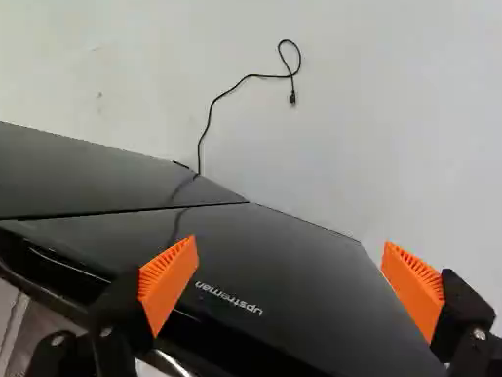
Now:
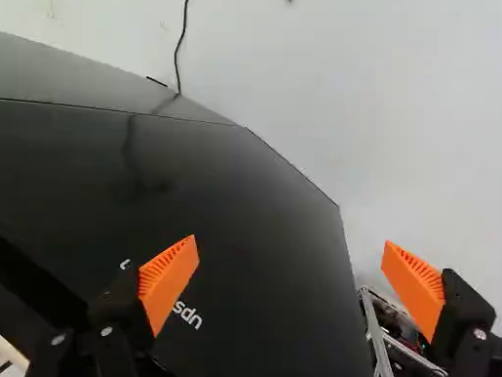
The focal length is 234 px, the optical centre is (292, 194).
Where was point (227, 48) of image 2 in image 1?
[242, 140]
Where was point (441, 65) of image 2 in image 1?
[421, 154]
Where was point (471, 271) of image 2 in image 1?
hidden
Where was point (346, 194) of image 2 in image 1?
hidden
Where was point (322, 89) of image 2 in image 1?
[321, 172]
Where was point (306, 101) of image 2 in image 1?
[308, 181]
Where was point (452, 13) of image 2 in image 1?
[425, 114]
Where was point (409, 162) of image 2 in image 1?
[404, 235]
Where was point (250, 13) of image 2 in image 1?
[261, 115]
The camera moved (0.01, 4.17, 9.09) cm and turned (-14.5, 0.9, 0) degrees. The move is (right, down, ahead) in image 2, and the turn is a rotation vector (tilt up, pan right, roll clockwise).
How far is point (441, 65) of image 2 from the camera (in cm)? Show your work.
In image 1: (421, 154)
Lens distortion: small
With the camera's turn undone = (421, 154) rotated by (14.5, -0.9, 0) degrees = (426, 90)
Disparity in y = 90 − 65 = 25 px
Pixels from centre = 90 − 194 = -104 px
Depth = (focal length × move down − pixels from centre × move ahead) / disparity = (234 × 4.17 − (-104) × 9.09) / 25 = (975.78 − (-945.36)) / 25 = 1921.14 / 25 = 76.8 cm
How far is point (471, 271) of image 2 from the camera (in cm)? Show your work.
In image 1: hidden, so can't triangulate
Depth by eye ≈ 89.2 cm
